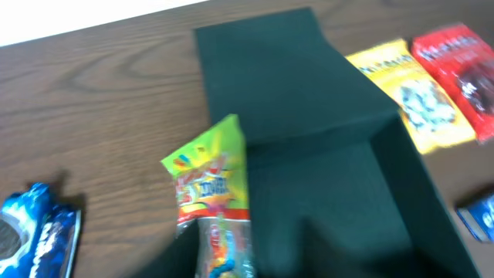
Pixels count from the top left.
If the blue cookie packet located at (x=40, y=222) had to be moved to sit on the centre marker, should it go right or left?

Right.

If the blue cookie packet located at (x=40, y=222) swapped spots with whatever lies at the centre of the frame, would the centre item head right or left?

Left.

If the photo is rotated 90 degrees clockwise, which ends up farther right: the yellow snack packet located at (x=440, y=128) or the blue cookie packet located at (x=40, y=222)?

The yellow snack packet.

